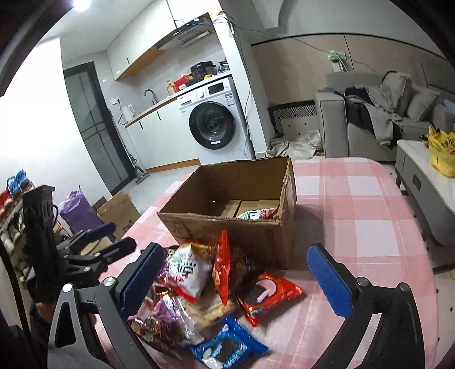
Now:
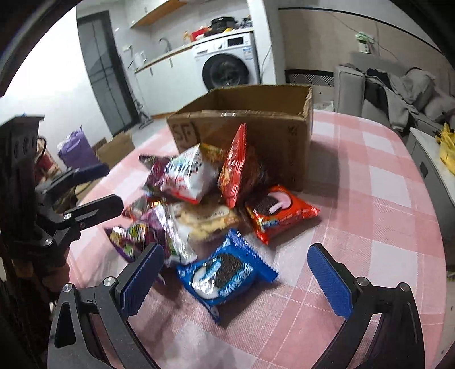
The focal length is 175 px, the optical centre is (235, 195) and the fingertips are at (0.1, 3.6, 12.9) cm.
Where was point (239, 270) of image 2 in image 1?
[236, 349]
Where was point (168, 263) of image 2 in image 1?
[182, 345]
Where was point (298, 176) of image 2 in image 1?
[282, 261]
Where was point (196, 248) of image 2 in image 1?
[202, 332]
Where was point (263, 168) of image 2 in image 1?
[249, 262]
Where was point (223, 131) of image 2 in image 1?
[209, 229]
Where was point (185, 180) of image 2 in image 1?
[184, 281]
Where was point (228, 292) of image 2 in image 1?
[230, 364]
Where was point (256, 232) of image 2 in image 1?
[248, 317]
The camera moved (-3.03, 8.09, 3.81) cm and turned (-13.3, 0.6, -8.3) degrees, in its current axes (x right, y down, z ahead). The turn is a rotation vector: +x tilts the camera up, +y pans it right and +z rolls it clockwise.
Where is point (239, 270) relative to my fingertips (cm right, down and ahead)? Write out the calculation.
Same point in image 1: (236, 349)
Lens distortion: too large to triangulate
Depth by eye ≈ 16.6 cm
Right of the camera ≈ 0.4 cm
Down from the camera ≈ 7.6 cm
Offset = (right, down, depth) - fingertips = (0.4, 7.6, 16.6) - (0.1, 3.6, 12.9) = (0.3, 4.0, 3.7) cm
Between the fingers? no
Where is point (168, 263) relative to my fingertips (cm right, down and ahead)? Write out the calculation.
Same point in image 1: (182, 345)
Lens distortion: too large to triangulate
Depth by eye ≈ 18.5 cm
Right of the camera ≈ -8.0 cm
Down from the camera ≈ 8.1 cm
Offset = (right, down, depth) - fingertips = (-8.0, 8.1, 18.5) - (0.1, 3.6, 12.9) = (-8.1, 4.5, 5.6) cm
Between the fingers? no
